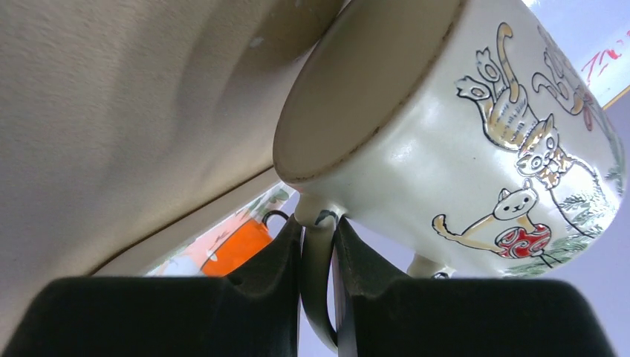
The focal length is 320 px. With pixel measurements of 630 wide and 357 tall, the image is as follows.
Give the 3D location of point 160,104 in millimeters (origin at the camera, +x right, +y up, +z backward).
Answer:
(-51, 25, -103)

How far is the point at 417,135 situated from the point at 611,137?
0.278 feet

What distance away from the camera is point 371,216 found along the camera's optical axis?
11.1cm

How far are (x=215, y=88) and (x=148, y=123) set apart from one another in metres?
0.028

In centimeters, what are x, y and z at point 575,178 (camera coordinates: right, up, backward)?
(8.6, 0.2, -10.7)

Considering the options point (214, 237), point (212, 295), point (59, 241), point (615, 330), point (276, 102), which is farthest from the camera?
point (615, 330)

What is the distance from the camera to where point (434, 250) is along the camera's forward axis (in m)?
0.122

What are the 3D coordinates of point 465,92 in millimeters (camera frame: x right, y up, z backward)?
(38, 24, -84)

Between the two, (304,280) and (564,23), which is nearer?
(304,280)

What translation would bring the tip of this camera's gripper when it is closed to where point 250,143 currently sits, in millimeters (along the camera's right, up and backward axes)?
(-43, 41, -53)

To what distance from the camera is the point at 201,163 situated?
0.166m

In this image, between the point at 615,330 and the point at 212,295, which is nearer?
the point at 212,295

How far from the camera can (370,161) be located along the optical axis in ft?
0.292

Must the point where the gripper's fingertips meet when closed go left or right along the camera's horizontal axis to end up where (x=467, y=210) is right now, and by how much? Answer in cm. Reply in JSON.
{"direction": "right", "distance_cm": 4.9}

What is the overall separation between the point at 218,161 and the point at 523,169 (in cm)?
14.7

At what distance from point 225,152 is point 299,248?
98mm

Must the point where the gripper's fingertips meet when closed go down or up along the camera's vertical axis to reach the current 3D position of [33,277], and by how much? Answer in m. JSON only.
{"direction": "down", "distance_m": 0.021}

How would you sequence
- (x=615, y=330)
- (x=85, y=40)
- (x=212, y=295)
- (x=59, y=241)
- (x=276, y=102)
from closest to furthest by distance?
(x=212, y=295)
(x=85, y=40)
(x=59, y=241)
(x=276, y=102)
(x=615, y=330)

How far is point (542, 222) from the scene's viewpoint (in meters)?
0.112

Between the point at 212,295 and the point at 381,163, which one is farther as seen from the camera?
the point at 381,163

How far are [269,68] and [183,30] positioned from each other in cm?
6.0

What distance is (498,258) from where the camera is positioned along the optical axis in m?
0.122

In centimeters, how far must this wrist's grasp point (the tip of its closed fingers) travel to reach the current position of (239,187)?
12.7

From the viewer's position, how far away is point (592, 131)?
10.8cm

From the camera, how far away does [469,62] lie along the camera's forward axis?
0.083m

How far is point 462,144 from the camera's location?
0.090m
